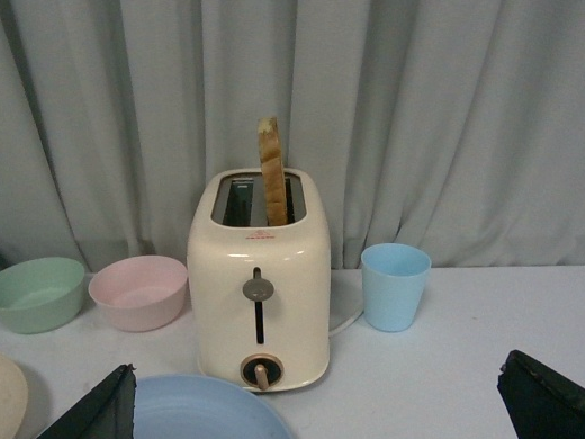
With 100 mm more along my pointing direction, would I still be short of the toaster? Return JSON.
Answer: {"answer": true}
Is the toaster right of the gripper or left of it? Return JSON.
Answer: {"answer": "left"}
